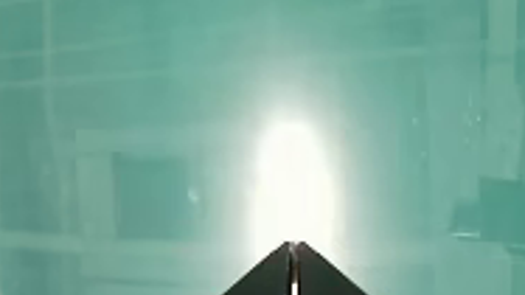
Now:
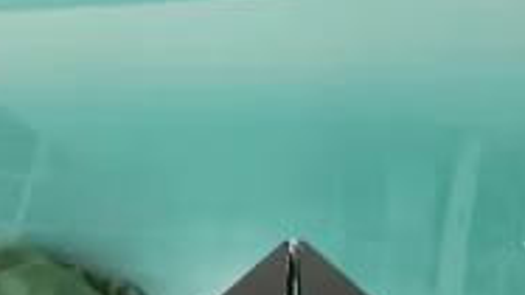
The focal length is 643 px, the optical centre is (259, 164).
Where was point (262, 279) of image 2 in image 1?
on the gripper
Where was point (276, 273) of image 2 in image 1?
on the gripper
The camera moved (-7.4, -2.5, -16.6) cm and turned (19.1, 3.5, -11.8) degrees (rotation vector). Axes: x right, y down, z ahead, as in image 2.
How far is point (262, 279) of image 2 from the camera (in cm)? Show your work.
In image 1: it moves with the camera, so can't triangulate
Depth ≈ 14.1 cm
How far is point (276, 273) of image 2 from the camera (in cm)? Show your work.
In image 1: it moves with the camera, so can't triangulate
Depth ≈ 14.4 cm
